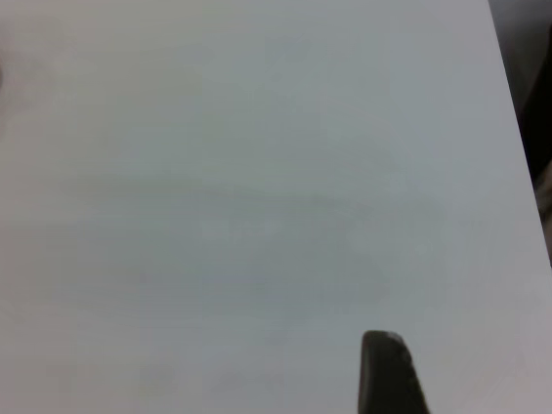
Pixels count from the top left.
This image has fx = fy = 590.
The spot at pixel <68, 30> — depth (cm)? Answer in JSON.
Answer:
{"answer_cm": 61.0}
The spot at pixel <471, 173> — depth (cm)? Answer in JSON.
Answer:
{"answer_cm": 57.2}
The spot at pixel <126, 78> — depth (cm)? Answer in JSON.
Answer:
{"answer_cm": 58.8}
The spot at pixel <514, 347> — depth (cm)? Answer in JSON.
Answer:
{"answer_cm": 49.1}
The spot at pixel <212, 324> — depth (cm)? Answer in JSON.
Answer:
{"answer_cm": 47.4}
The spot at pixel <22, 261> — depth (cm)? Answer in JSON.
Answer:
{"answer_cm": 48.4}
